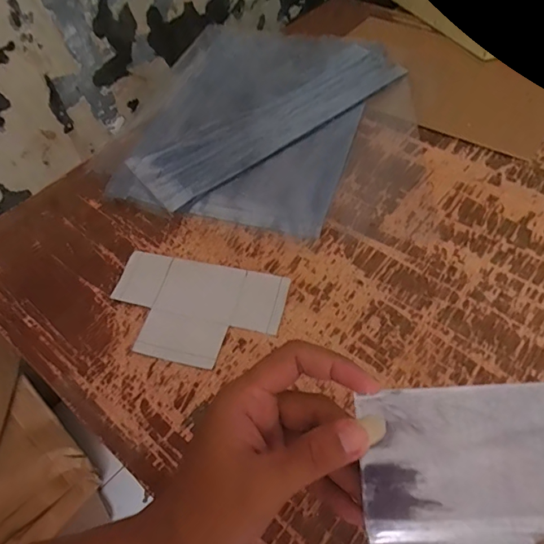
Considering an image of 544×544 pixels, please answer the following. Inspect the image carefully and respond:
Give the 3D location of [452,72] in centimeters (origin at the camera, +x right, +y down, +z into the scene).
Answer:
(26.3, -29.0, 63.2)

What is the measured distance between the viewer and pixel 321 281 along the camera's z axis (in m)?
0.427

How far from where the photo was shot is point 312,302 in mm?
414

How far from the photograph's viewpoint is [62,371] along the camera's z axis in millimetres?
396

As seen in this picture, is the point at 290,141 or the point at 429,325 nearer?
the point at 429,325

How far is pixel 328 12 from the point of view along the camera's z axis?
2.466 ft

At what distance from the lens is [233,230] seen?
47.6 centimetres

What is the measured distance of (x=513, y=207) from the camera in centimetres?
47.1

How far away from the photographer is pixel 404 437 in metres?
0.235

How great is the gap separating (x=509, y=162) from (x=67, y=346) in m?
0.523

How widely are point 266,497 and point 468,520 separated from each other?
10.1 centimetres

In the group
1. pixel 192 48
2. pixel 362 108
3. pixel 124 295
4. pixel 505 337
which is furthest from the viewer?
pixel 192 48

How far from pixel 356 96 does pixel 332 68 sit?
0.197 ft

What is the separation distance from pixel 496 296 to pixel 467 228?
0.280ft

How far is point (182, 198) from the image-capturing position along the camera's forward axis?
49.8 cm

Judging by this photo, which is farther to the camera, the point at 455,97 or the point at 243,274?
the point at 455,97

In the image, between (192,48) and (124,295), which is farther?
(192,48)

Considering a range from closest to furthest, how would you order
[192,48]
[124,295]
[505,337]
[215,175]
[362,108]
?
[505,337] < [124,295] < [215,175] < [362,108] < [192,48]

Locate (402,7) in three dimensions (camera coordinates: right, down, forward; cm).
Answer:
(23.2, -47.3, 77.6)

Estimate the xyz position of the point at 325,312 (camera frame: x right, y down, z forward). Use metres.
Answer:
(0.050, 0.038, 0.407)

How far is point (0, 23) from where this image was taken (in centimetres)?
72.7

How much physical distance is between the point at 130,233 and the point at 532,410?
40.8 cm

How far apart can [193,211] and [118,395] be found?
0.215 m
